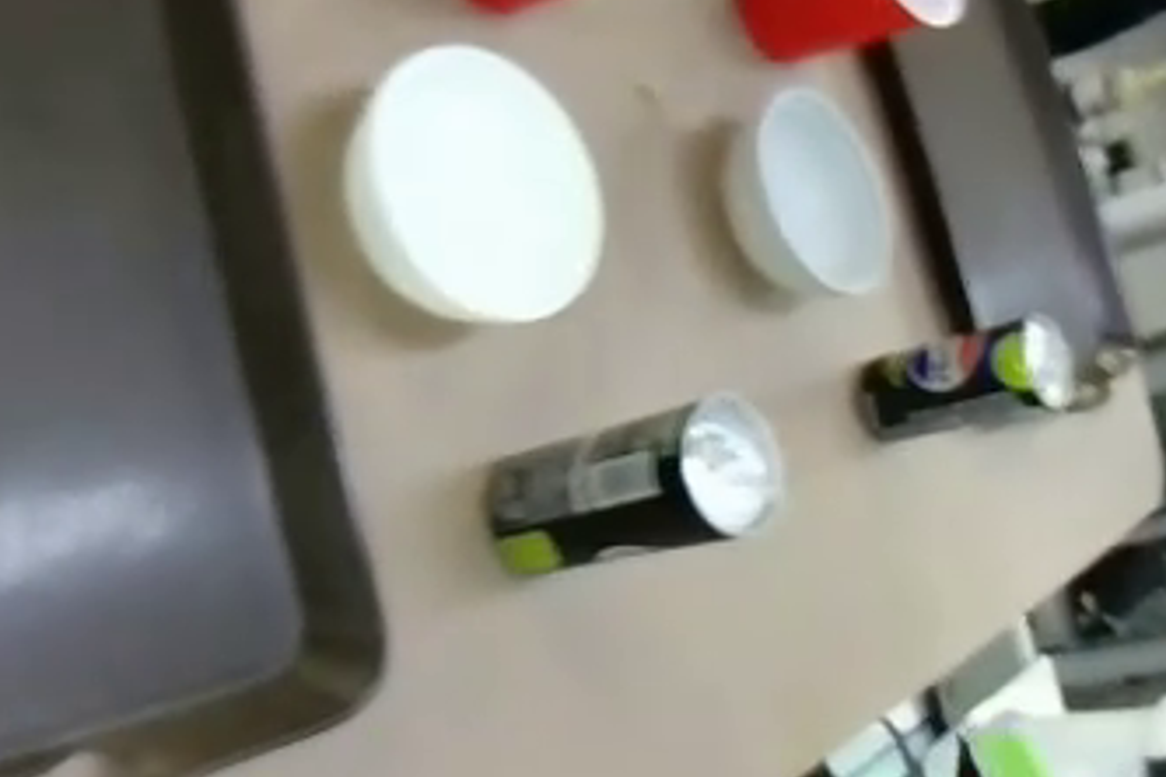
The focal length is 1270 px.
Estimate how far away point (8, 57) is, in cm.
41.3
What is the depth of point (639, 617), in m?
0.56
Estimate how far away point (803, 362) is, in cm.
67.1
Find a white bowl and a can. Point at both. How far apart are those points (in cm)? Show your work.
White bowl: pixel (803, 187), depth ≈ 66.2 cm
Can: pixel (677, 477), depth ≈ 43.1 cm
Gap across the image ≈ 15.7 cm
Depth gap = 66.2 − 43.1 = 23.1 cm
Distance = √(gap across the image² + depth gap²) = √(15.7² + 23.1²) = 27.9 cm
